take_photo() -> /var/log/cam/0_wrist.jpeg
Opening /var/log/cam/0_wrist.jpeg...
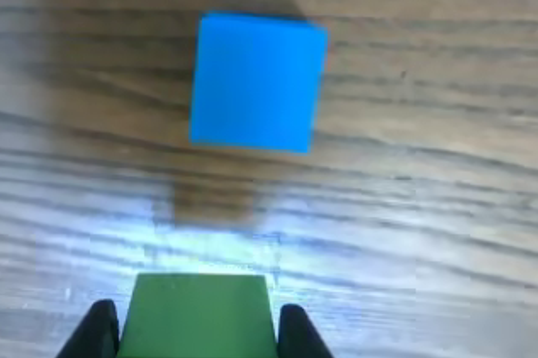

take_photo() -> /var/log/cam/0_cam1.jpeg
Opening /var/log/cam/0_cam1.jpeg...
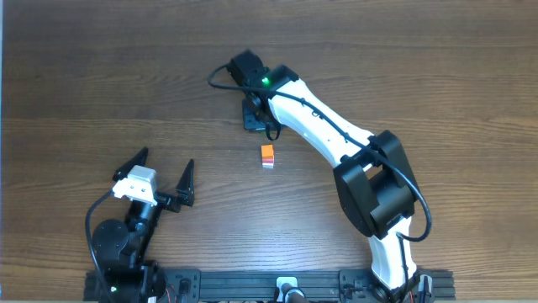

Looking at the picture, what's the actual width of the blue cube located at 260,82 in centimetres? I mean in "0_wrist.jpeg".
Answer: 2.7 centimetres
